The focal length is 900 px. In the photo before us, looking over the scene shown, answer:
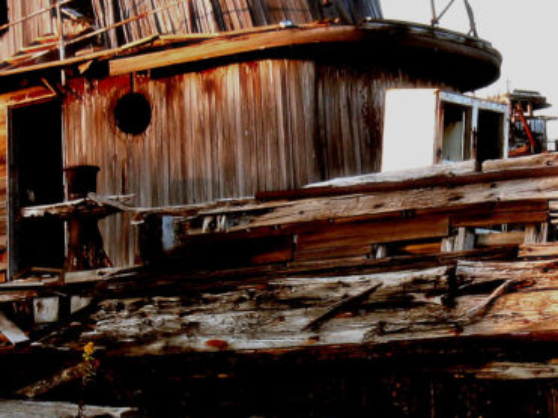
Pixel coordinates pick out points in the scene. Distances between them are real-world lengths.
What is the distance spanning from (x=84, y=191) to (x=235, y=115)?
2.01 m

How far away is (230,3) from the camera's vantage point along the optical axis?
34.3 feet

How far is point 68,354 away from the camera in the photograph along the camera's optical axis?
718cm

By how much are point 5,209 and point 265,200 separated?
244 inches

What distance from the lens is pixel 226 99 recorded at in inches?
388

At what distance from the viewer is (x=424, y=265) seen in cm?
598

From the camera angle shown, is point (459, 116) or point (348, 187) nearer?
point (348, 187)

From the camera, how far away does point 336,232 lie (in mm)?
6648

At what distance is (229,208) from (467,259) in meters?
2.04

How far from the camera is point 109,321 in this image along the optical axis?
7005mm

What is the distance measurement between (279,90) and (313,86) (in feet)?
1.22

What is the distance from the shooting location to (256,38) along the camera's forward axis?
928cm

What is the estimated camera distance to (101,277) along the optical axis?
7.39 meters

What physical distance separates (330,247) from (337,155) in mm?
3303

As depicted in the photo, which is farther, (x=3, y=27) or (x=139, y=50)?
(x=3, y=27)

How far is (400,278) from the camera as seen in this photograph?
595cm

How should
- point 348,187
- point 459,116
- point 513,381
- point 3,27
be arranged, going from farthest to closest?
point 3,27
point 459,116
point 348,187
point 513,381

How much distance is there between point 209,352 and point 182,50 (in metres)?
4.27

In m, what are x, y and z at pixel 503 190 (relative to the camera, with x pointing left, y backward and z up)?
(-1.55, -6.10, 0.13)

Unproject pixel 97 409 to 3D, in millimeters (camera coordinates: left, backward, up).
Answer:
(1229, -6302, -1372)

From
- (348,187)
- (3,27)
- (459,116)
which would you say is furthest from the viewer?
(3,27)

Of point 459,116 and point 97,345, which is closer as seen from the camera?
point 97,345

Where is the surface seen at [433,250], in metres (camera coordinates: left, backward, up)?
(-1.10, -6.30, -0.29)
